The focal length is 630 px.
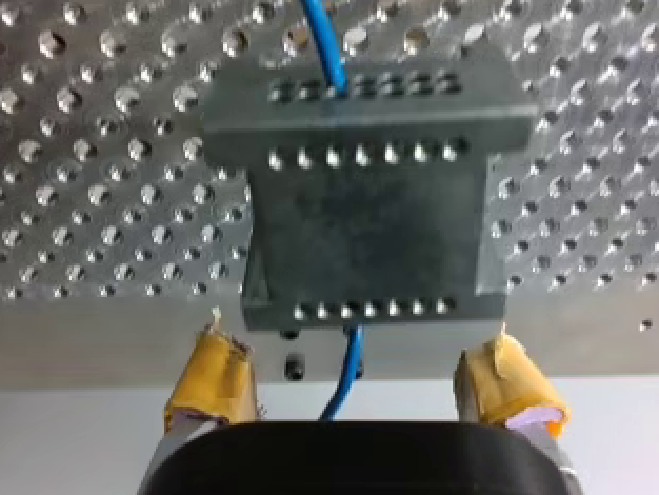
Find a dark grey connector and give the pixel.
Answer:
(369,226)

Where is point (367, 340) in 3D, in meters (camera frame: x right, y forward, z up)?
(0.019, 0.308, -0.045)

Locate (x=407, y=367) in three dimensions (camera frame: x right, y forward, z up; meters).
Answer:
(0.040, 0.321, -0.061)

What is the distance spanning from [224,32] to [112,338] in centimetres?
16.2

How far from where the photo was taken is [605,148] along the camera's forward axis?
0.791 ft

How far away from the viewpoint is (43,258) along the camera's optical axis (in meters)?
0.273

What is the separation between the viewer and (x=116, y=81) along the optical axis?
0.224 metres

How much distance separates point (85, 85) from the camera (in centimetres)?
22.5

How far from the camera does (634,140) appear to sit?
0.239m

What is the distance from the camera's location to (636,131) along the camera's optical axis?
0.777 feet

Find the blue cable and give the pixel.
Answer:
[327, 41]

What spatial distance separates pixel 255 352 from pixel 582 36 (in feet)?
0.652

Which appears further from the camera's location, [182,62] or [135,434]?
[135,434]

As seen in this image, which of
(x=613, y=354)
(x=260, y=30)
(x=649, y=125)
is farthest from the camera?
(x=613, y=354)

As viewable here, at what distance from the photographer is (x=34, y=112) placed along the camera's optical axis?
0.232m

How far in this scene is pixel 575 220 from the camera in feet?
0.860

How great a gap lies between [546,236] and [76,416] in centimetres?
30.9

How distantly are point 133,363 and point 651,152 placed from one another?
0.251 m

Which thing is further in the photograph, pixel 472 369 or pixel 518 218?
pixel 518 218
